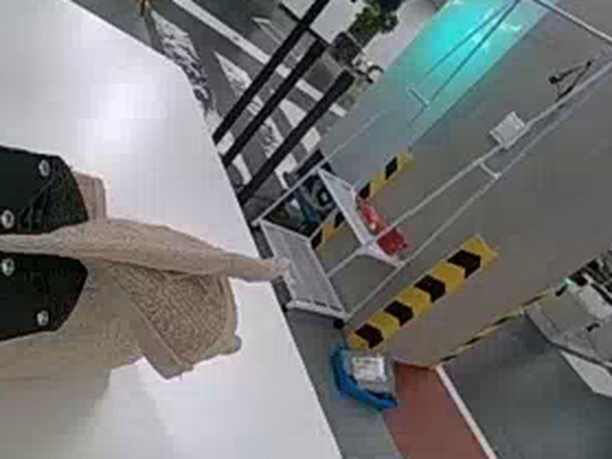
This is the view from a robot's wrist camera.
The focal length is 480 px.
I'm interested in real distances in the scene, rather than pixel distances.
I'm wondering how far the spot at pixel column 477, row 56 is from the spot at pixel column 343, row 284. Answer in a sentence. Taking depth into account, the spot at pixel column 343, row 284 and the spot at pixel column 477, row 56 are 1.27 m apart.
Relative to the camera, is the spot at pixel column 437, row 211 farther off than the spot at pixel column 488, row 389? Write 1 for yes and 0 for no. 0
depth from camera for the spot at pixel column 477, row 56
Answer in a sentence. The camera's distance to the spot at pixel column 477, row 56 comes out to 2.37 m.
